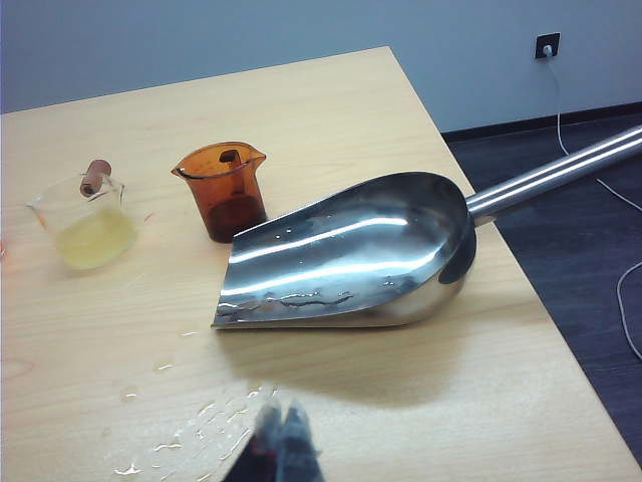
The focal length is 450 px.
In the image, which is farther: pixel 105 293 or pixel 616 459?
pixel 105 293

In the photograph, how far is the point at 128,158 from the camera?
1.738ft

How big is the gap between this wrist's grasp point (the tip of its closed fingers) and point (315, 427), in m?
0.140

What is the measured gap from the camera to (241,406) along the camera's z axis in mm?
241

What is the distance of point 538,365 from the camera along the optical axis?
0.767ft

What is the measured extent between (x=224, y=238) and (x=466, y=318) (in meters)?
0.194

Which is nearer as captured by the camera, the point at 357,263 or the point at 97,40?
the point at 357,263

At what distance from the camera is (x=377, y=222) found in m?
0.299

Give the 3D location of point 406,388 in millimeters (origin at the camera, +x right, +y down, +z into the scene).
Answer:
(41, 76, 234)

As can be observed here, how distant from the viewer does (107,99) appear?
0.732 m

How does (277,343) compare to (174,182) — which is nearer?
(277,343)

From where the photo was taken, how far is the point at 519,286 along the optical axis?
0.917ft

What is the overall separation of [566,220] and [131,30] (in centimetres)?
165.9

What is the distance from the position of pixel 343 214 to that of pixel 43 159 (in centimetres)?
45.1

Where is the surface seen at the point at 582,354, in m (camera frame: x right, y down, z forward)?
(0.612, 0.276, 1.098)

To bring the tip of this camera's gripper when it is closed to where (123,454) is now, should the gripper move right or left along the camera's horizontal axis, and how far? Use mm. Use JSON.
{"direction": "left", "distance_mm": 92}

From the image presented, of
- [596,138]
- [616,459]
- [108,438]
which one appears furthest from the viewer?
[596,138]

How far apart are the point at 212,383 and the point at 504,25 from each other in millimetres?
1952

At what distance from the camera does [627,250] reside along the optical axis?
53.32 inches

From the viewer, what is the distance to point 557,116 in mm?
2033

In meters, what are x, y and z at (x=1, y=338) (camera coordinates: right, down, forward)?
(-0.223, 0.068, 0.313)

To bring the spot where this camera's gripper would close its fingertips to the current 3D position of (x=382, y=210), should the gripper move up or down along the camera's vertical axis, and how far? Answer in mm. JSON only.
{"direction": "up", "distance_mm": 56}

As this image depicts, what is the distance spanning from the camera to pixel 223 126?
0.566 meters

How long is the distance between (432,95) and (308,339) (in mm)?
1851

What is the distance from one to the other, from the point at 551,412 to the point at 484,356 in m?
0.040

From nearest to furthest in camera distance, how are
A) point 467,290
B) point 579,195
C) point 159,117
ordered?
1. point 467,290
2. point 159,117
3. point 579,195

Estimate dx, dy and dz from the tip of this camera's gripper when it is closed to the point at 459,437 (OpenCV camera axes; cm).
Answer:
(7.0, 5.3, 11.4)
